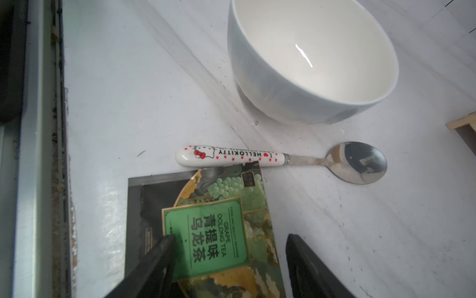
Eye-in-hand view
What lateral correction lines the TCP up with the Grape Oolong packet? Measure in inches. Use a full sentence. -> The TCP must translate sideways to align with the Grape Oolong packet, by 0.6 inches left.
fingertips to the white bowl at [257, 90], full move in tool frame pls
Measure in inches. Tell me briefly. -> You'd move 0.6 inches right, 2.8 inches up and 1.7 inches forward.
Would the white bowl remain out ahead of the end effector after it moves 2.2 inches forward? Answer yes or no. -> no
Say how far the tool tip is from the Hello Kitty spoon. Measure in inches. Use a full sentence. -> The straight-line distance between the gripper tips and the Hello Kitty spoon is 2.1 inches.
